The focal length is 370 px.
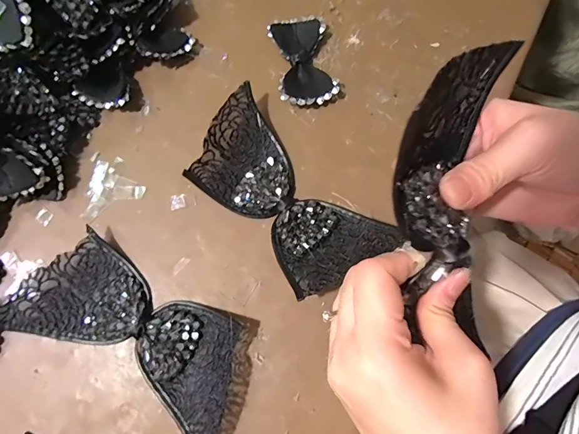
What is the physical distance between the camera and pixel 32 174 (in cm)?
30.6

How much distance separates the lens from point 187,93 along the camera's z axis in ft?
1.20

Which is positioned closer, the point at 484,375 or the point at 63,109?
the point at 484,375

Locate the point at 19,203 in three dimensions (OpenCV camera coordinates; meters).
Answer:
(-0.249, -0.012, 0.338)

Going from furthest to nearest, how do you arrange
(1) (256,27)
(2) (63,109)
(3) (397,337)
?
(1) (256,27) → (2) (63,109) → (3) (397,337)

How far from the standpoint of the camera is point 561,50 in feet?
2.97

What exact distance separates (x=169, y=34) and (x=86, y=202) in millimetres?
184

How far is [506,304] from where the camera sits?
37.4 cm

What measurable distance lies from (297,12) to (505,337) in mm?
386

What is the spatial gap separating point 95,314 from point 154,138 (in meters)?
0.17

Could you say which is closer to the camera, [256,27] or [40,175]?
[40,175]

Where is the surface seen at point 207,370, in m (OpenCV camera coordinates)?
(-0.065, 0.122, 0.291)

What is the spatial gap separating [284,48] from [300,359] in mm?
288

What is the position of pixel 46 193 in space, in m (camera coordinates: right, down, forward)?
(-0.218, -0.021, 0.329)

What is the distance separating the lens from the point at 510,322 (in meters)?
0.36

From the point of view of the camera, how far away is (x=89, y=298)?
0.31 meters

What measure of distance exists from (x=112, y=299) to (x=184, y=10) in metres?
0.30

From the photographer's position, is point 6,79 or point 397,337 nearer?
point 397,337

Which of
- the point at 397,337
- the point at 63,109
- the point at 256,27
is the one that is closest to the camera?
the point at 397,337

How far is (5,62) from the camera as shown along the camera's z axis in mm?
304

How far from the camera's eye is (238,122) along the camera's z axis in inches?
13.06

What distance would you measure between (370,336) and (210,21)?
1.170ft

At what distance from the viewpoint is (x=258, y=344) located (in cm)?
30.2
